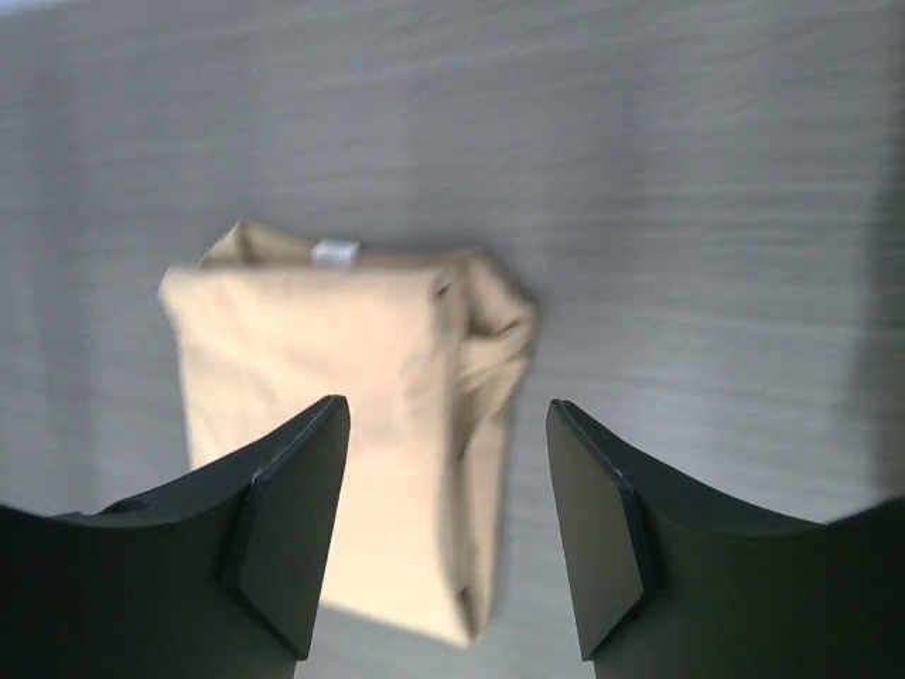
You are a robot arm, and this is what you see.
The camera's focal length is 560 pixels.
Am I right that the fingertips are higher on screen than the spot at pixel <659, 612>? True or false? True.
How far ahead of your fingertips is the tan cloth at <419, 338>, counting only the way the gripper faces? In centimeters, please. About 10 centimeters, forward only.
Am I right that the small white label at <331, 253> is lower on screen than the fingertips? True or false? False.
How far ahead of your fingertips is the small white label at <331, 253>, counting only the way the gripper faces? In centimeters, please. About 17 centimeters, forward only.
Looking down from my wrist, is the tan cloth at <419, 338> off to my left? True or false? True
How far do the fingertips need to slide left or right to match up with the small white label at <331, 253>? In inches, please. Close to 3 inches to the left.
